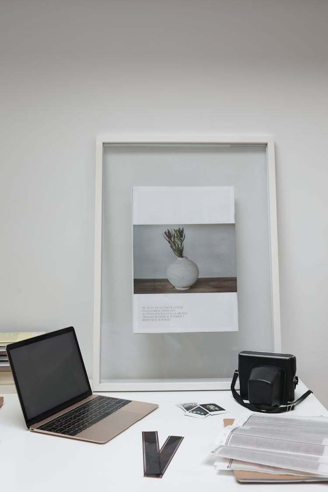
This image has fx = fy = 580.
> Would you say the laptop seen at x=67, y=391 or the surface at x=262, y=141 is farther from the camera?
The surface at x=262, y=141 is farther.
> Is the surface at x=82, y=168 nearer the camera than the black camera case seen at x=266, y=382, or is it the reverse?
The closer one is the black camera case seen at x=266, y=382.
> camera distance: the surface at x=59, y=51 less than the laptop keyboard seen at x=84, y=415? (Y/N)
N
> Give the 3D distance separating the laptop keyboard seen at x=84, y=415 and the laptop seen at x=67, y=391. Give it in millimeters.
They're about 92 mm apart.
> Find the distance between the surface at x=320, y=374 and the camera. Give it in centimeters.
The camera is 166.4 cm from the surface at x=320, y=374.
